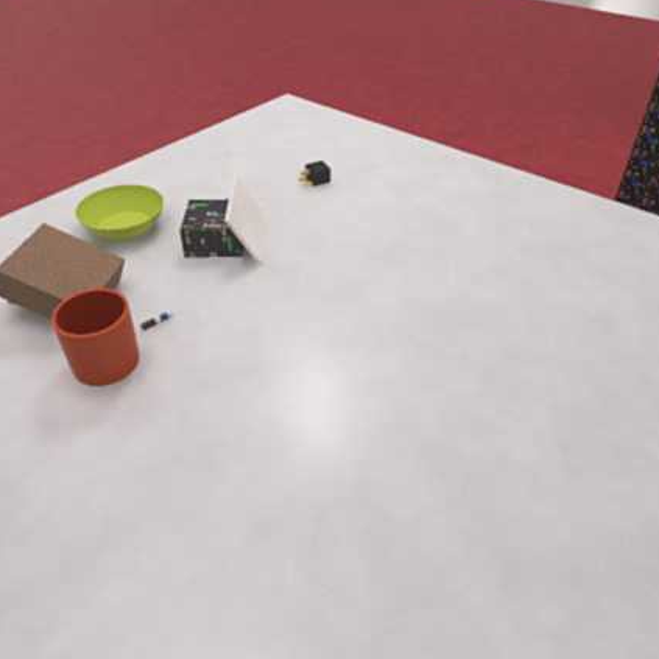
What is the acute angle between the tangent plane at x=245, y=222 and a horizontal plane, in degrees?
60
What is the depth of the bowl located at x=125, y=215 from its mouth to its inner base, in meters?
0.036
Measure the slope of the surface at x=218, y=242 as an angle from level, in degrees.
90
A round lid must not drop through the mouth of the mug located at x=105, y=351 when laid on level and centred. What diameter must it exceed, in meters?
0.077
